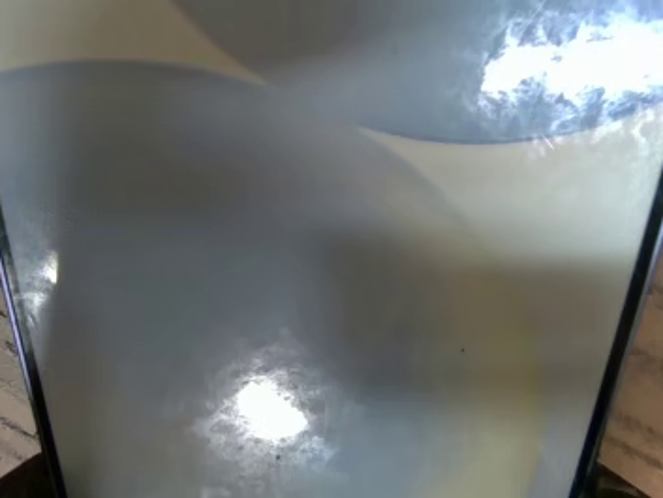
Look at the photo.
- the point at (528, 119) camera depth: 6 centimetres
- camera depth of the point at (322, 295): 7 centimetres
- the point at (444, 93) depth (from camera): 6 centimetres
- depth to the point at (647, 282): 7 centimetres
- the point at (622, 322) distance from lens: 7 centimetres
